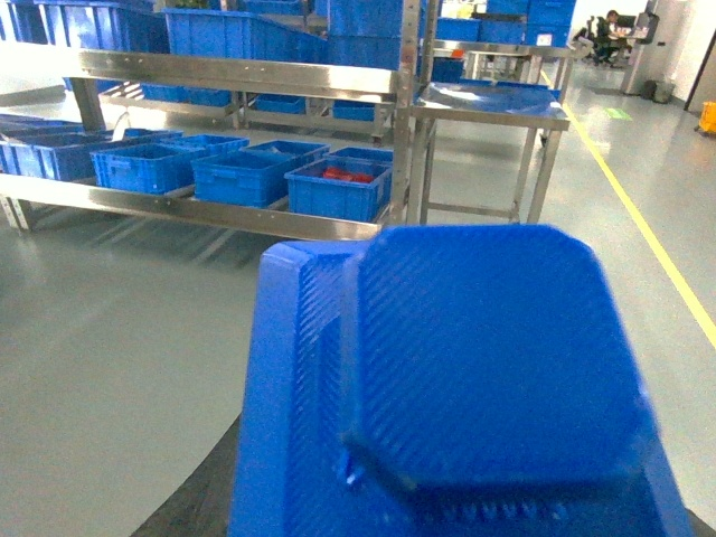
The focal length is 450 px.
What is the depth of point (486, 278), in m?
0.07
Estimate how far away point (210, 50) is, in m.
1.59
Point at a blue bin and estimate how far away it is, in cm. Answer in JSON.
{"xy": [331, 198], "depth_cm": 173.6}
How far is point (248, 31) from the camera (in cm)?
153.5
